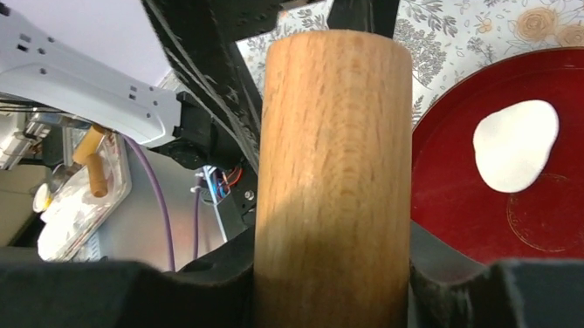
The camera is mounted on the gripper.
What depth direction, closer to the camera or farther from it, takes the smooth wooden rolling pin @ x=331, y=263 to the dough?
farther
Which way should the gripper move sideways to get away from the dough, left or right?
left
Tell me whether the smooth wooden rolling pin is left or right of the dough in the image.
left
To drag the dough across to the smooth wooden rolling pin, does it go up or down in the image?
down
